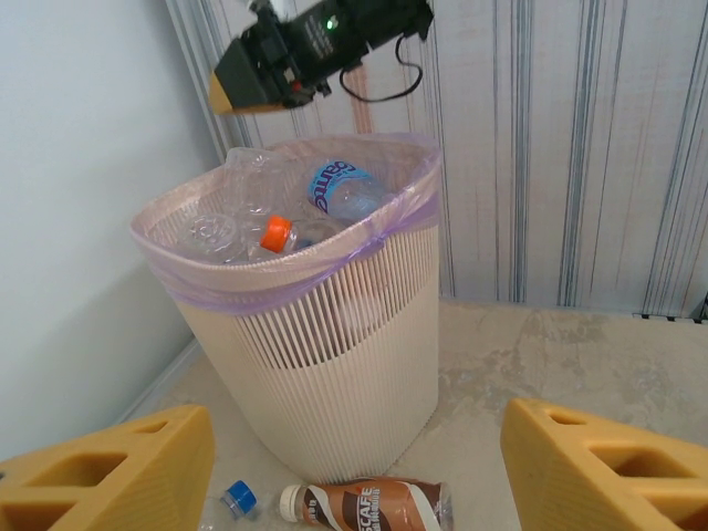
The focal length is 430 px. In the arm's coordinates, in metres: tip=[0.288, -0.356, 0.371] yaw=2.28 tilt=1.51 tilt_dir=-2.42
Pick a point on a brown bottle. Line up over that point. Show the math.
Brown bottle: pixel (371, 507)
Where the gripper would land: below the picture
Offset right in the picture ≈ -0.038 m
Offset up in the picture ≈ 0.157 m
Picture right, in the arm's axes = (cos(yaw), sin(yaw)) = (cos(2.28), sin(2.28)) = (-0.651, 0.759)
Picture up, in the arm's axes = (-sin(yaw), cos(yaw)) = (-0.759, -0.651)
Move = offset right × picture right + offset up × picture up = -0.038 × (-0.651, 0.759) + 0.157 × (-0.759, -0.651) = (-0.094, -0.131) m
New position = tip + move = (0.288, -0.356) + (-0.094, -0.131) = (0.194, -0.487) m
Distance to move = √((-0.094)² + (-0.131)²) = 0.161 m
Lined up before the move (within 0.02 m)? 0.161 ≥ 0.02, so no
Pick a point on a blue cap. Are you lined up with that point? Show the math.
Blue cap: pixel (236, 498)
Where the gripper would land: below the picture
Offset right in the picture ≈ -0.177 m
Offset up in the picture ≈ 0.190 m
Picture right, in the arm's axes = (cos(yaw), sin(yaw)) = (cos(2.28), sin(2.28)) = (-0.651, 0.759)
Picture up, in the arm's axes = (-sin(yaw), cos(yaw)) = (-0.759, -0.651)
Move = offset right × picture right + offset up × picture up = -0.177 × (-0.651, 0.759) + 0.190 × (-0.759, -0.651) = (-0.029, -0.258) m
New position = tip + move = (0.288, -0.356) + (-0.029, -0.258) = (0.259, -0.614) m
Distance to move = √((-0.029)² + (-0.258)²) = 0.260 m
Lined up (within 0.02 m)? 0.260 ≥ 0.02, so no
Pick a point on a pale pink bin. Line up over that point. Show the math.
Pale pink bin: pixel (321, 376)
Where the gripper would land: below the picture
Offset right in the picture ≈ -0.057 m
Offset up in the picture ≈ 0.196 m
Picture right, in the arm's axes = (cos(yaw), sin(yaw)) = (cos(2.28), sin(2.28)) = (-0.651, 0.759)
Picture up, in the arm's axes = (-sin(yaw), cos(yaw)) = (-0.759, -0.651)
Move = offset right × picture right + offset up × picture up = -0.057 × (-0.651, 0.759) + 0.196 × (-0.759, -0.651) = (-0.112, -0.171) m
New position = tip + move = (0.288, -0.356) + (-0.112, -0.171) = (0.176, -0.527) m
Distance to move = √((-0.112)² + (-0.171)²) = 0.204 m
Lined up before the move (within 0.02 m)? 0.204 ≥ 0.02, so no
